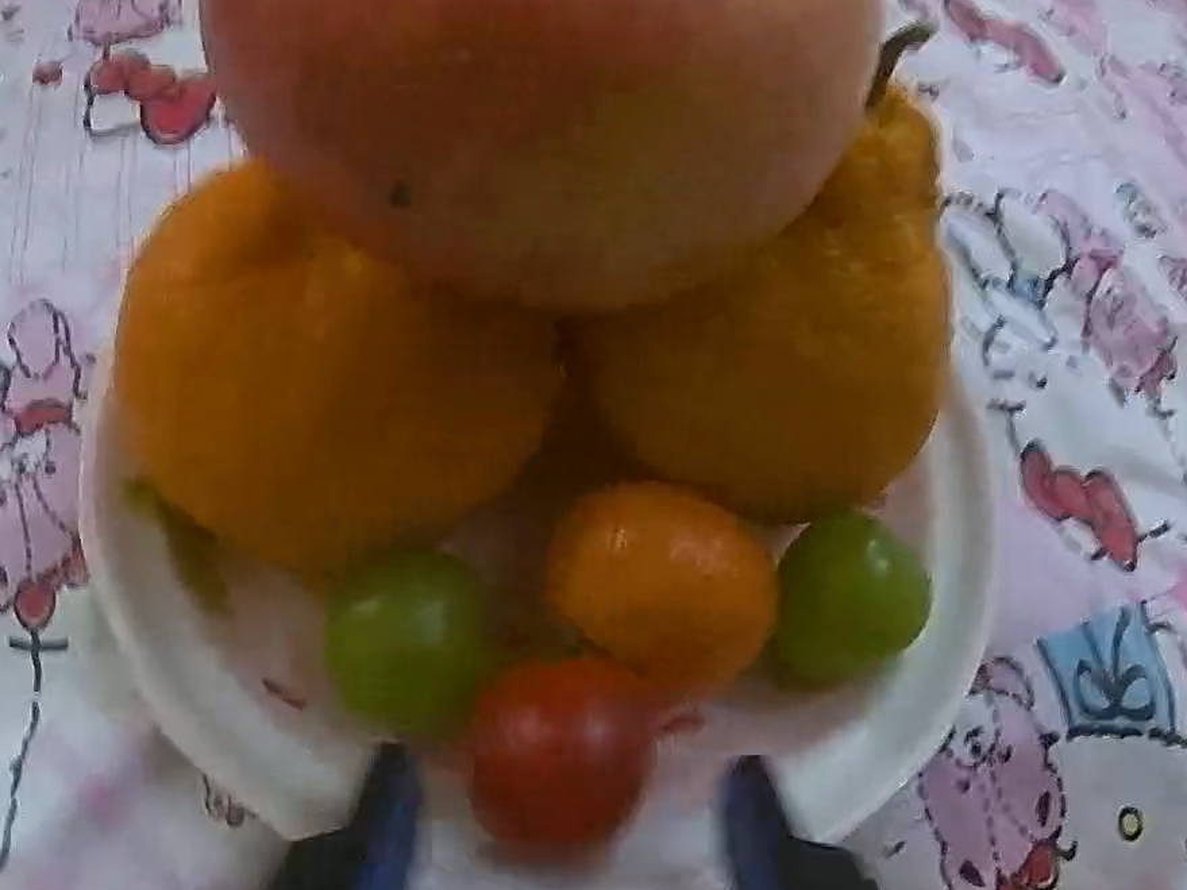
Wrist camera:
Planning a pinch grasp on the small red tomato located at <565, 735>: how wide is it? Give it in millimeters.
Somewhere near 30 millimetres.
If you measured straight from the small red tomato located at <565, 735> to the apple located at <543, 15> with a ruler, what would you get? Give it in millimeters.
About 100 millimetres, straight-line.
